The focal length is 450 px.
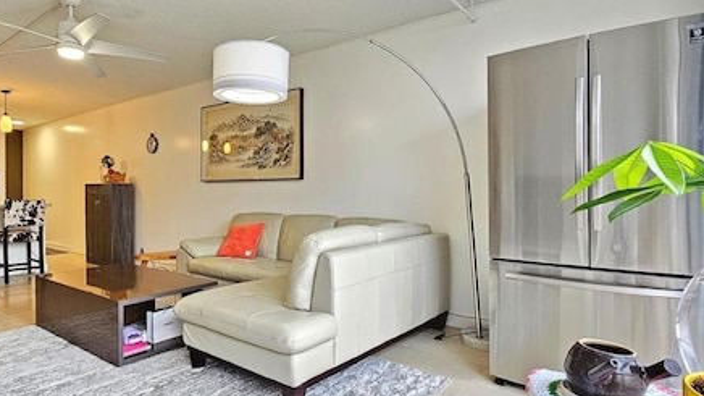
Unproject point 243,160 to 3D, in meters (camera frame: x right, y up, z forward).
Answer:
(-1.28, 0.43, 5.11)

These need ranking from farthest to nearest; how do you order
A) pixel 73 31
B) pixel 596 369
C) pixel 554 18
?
1. pixel 554 18
2. pixel 73 31
3. pixel 596 369

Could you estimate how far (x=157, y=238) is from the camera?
6.18m

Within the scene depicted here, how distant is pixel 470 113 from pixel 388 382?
7.01ft

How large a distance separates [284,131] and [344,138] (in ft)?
2.51

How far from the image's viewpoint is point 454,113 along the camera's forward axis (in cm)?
376

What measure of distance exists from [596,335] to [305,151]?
299cm

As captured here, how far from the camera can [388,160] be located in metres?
4.09

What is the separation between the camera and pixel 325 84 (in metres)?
4.51

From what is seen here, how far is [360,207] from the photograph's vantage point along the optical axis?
168 inches

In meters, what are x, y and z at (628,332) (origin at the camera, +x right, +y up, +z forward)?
(1.33, -0.65, 2.40)

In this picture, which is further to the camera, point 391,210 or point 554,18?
point 391,210

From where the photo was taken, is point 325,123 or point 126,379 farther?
point 325,123

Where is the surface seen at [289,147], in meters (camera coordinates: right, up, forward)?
(-0.68, 0.53, 4.72)

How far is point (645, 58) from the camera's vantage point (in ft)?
7.79

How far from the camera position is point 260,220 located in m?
4.60

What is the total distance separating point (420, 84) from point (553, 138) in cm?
158

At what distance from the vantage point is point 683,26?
2.31 m

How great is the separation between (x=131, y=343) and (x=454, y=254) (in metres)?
2.49

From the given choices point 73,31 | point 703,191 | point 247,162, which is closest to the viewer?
point 703,191

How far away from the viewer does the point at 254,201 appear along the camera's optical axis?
5070 millimetres

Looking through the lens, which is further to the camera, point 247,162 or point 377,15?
point 247,162

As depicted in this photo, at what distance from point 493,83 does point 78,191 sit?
7368mm
